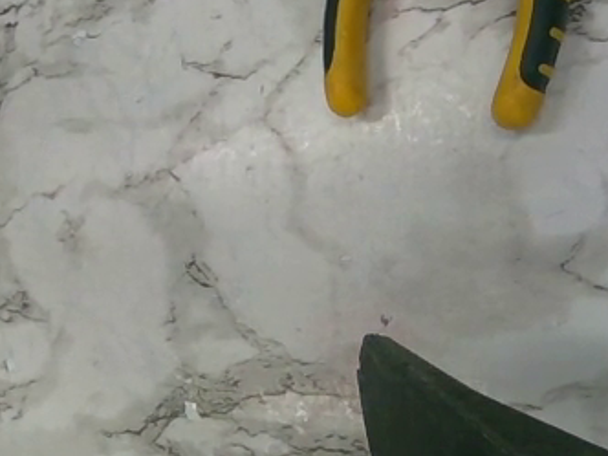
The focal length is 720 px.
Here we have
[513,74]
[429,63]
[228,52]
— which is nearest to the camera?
[513,74]

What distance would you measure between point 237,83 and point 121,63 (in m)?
0.050

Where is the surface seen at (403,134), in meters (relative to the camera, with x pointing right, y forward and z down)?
(0.029, 0.221, -0.027)

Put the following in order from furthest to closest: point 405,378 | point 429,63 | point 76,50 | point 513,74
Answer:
point 76,50
point 429,63
point 513,74
point 405,378

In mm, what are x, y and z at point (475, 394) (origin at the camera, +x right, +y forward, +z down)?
(25, 111, 25)

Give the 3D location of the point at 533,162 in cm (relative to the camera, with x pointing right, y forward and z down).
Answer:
(6.1, 20.7, -1.8)

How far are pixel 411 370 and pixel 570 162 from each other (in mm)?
105

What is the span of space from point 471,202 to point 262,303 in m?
0.075

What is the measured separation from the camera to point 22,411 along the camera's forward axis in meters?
0.291

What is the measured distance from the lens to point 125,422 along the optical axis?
0.269 m

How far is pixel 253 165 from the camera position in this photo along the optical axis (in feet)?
0.791

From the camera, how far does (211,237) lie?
9.81 inches

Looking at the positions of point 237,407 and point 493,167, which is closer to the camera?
point 493,167

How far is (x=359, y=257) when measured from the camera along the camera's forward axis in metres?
0.228

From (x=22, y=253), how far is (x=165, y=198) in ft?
0.251

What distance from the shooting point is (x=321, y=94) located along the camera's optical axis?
230 millimetres

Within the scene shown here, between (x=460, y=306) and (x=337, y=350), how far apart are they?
4.1 cm

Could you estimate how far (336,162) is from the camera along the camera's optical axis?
230mm

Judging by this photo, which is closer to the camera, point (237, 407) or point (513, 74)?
point (513, 74)

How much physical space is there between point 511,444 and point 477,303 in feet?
0.412

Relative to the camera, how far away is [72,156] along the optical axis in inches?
10.75

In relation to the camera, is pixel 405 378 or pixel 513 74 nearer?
pixel 405 378

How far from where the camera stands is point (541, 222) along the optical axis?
0.678 ft
